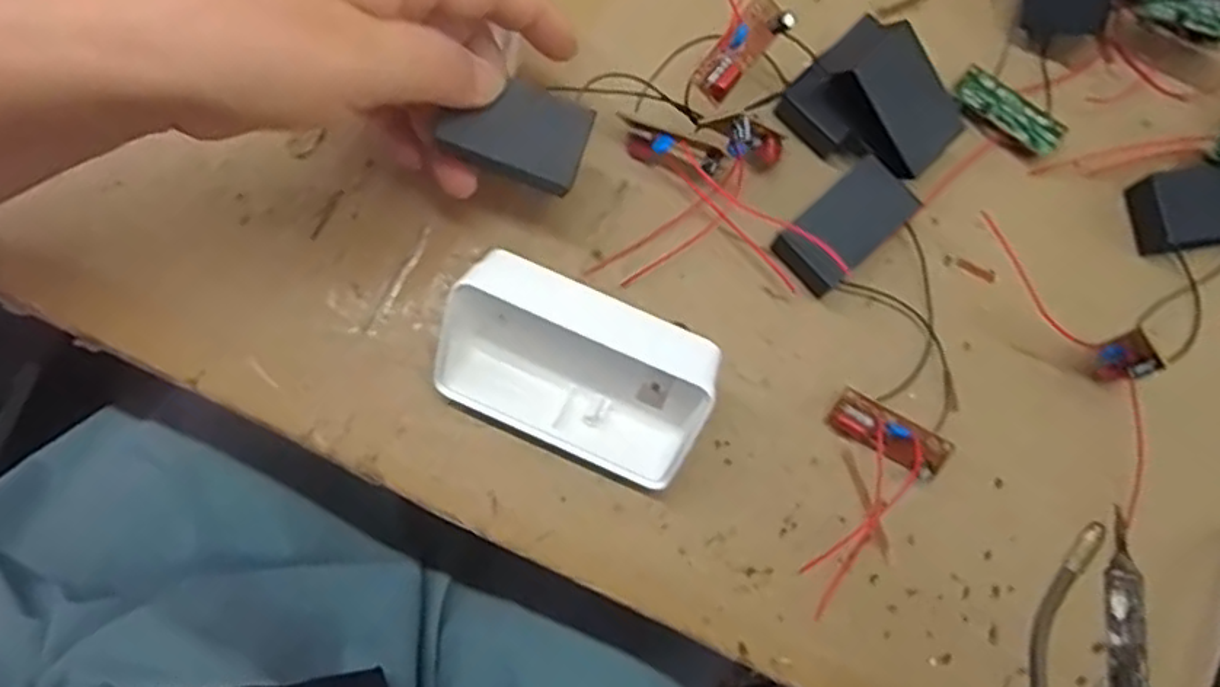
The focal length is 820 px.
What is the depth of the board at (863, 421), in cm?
29.6
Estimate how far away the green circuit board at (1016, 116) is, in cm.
31.8
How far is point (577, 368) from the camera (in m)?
0.254
